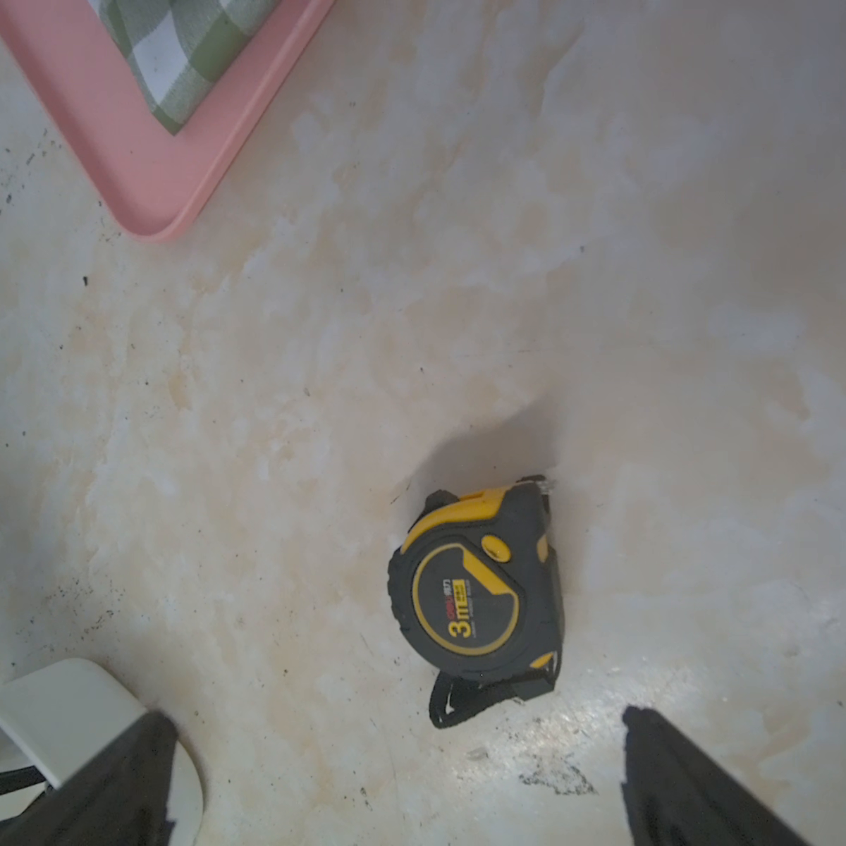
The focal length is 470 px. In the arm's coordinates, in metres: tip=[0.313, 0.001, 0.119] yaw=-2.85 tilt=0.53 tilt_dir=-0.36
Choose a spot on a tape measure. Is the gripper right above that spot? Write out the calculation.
Tape measure: pixel (475, 591)
Where the gripper would land: (496, 578)
Error right in the picture ~ -0.007 m
Error up in the picture ~ -0.005 m
Picture right, in the arm's axes = (cos(yaw), sin(yaw)) = (cos(-2.85), sin(-2.85)) = (-0.958, -0.287)
Picture up, in the arm's axes = (-sin(yaw), cos(yaw)) = (0.287, -0.958)
Move = error right * picture right + error up * picture up = -0.007 * (-0.958, -0.287) + (-0.005) * (0.287, -0.958) = (0.005, 0.007) m
Goal = tip + move = (0.313, 0.001) + (0.005, 0.007) = (0.318, 0.008) m
Length of the move = sqrt(0.005**2 + 0.007**2) = 0.009 m
Lined up (within 0.02 m)? 0.009 < 0.02, so yes
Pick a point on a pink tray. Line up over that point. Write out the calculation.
Pink tray: pixel (155, 174)
Where the gripper would land: (496, 578)
Error right in the picture ~ -0.183 m
Error up in the picture ~ 0.153 m
Picture right, in the arm's axes = (cos(yaw), sin(yaw)) = (cos(-2.85), sin(-2.85)) = (-0.958, -0.287)
Picture up, in the arm's axes = (-sin(yaw), cos(yaw)) = (0.287, -0.958)
Move = error right * picture right + error up * picture up = -0.183 * (-0.958, -0.287) + 0.153 * (0.287, -0.958) = (0.219, -0.094) m
Goal = tip + move = (0.313, 0.001) + (0.219, -0.094) = (0.532, -0.093) m
Length of the move = sqrt(0.219**2 + (-0.094)**2) = 0.238 m
Lined up to begin with (within 0.02 m)? 0.238 >= 0.02, so no
